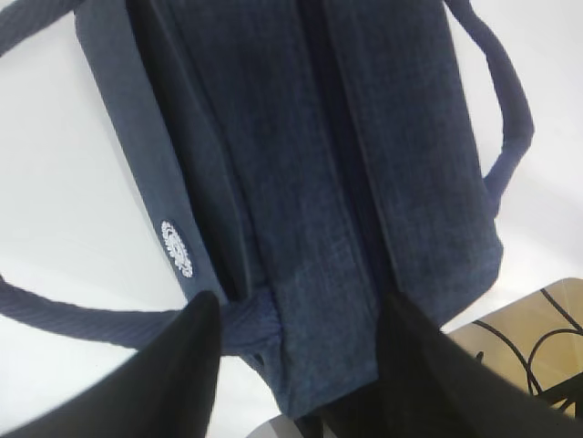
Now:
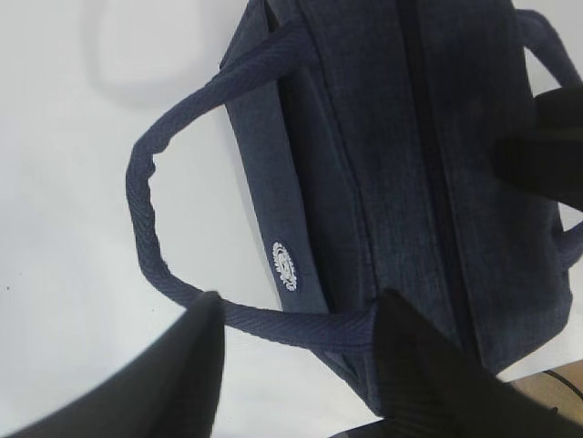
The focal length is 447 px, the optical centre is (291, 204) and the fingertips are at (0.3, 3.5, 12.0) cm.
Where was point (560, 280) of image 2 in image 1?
[493, 232]
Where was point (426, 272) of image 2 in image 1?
[334, 238]
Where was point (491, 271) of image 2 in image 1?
[417, 230]
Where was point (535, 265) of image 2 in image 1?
[468, 218]
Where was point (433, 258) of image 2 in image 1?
[341, 221]
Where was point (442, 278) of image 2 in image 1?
[355, 244]
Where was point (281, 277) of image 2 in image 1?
[175, 263]
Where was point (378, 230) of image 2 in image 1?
[259, 191]
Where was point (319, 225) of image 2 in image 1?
[202, 191]
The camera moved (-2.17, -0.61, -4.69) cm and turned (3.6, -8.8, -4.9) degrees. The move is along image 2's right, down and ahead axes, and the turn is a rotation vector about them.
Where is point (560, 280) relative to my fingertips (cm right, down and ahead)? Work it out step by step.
Match in image 1: (493, 232)
Lens distortion: small, but there's too little parallax to triangulate reliably
Estimated depth ≈ 19.6 cm
Right of the camera = (x - centre x) · depth / focal length = (560 - 291) · 19.6 / 447 = 11.8 cm
Down from the camera = (y - centre y) · depth / focal length = (280 - 204) · 19.6 / 447 = 3.3 cm
From the fingertips = (right, down, depth) - fingertips = (11.8, 3.3, 19.6) - (0.3, 3.5, 12.0) = (11.5, -0.2, 7.6) cm
Would closing now pinch that exact spot? no
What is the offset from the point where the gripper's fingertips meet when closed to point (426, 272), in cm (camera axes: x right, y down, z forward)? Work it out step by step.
Match in image 1: (334, 238)
Lens distortion: small
With the camera's turn undone = (334, 238) rotated by (-3.6, 8.8, 4.9) degrees = (401, 274)
Disparity in x = 401 - 426 = -25 px
Pixels from centre = 401 - 291 = 110 px
Depth = (focal length · move right - pixels from centre · move ahead) / disparity = (447 · (-2.17) - 110 · (-4.69)) / (-25) = (-969.99 - (-515.9)) / (-25) = -454.09 / (-25) = 18.2 cm
Right of the camera = (x - centre x) · depth / focal length = (426 - 291) · 18.2 / 447 = 5.5 cm
Down from the camera = (y - centre y) · depth / focal length = (272 - 204) · 18.2 / 447 = 2.8 cm
From the fingertips = (right, down, depth) - fingertips = (5.5, 2.8, 18.2) - (0.3, 3.5, 12.0) = (5.2, -0.7, 6.2) cm
Would closing now pinch that exact spot? no
